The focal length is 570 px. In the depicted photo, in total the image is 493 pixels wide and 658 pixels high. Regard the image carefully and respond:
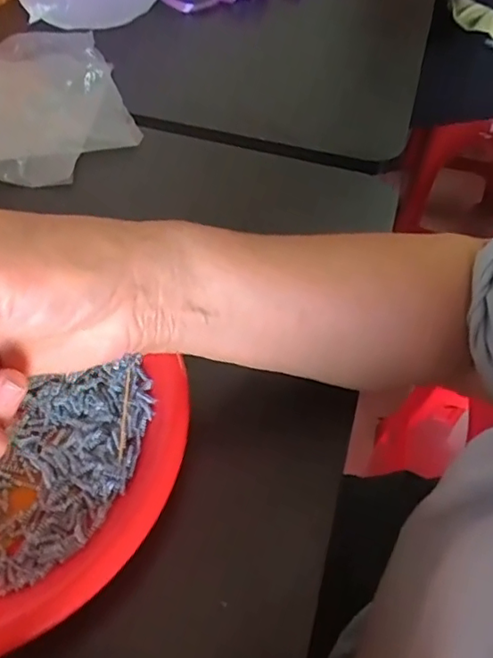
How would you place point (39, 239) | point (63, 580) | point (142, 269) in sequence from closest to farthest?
point (39, 239) < point (142, 269) < point (63, 580)

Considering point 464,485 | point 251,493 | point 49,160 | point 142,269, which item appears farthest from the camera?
point 49,160

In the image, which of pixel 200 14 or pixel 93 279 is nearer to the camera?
pixel 93 279

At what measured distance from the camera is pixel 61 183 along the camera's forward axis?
0.446 metres

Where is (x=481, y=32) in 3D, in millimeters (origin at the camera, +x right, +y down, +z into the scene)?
(434, -548, 1030)

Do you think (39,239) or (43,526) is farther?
(43,526)

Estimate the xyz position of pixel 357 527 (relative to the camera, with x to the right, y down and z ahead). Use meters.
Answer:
(0.106, 0.189, 0.563)

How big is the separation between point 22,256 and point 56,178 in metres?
0.281

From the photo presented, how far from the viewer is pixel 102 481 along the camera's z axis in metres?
0.288

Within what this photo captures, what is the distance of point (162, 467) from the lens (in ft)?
0.940

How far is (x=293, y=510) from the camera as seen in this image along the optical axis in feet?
1.195

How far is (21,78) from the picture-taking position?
0.515 meters

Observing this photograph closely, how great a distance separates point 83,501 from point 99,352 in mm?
93

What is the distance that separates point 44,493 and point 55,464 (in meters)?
0.015

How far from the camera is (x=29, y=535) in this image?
27.7 cm

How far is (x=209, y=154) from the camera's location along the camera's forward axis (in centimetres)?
50.6

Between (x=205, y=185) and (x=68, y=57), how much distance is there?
0.190 meters

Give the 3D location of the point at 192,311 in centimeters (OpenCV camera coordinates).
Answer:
(-2.4, -0.8, 25.1)

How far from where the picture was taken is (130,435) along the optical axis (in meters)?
0.305

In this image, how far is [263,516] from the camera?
14.39 inches

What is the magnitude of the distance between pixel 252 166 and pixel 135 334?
1.019 ft

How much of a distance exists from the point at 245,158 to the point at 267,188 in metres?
0.037

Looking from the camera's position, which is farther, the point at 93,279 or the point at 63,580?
the point at 63,580
